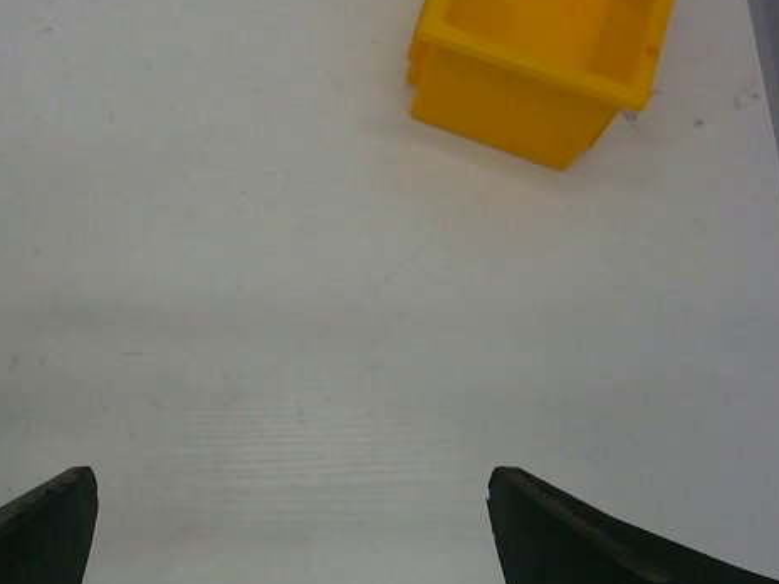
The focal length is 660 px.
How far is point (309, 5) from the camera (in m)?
0.41
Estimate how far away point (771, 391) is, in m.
0.37
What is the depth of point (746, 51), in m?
0.42
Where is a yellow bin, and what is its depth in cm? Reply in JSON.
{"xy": [528, 64], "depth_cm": 32.8}
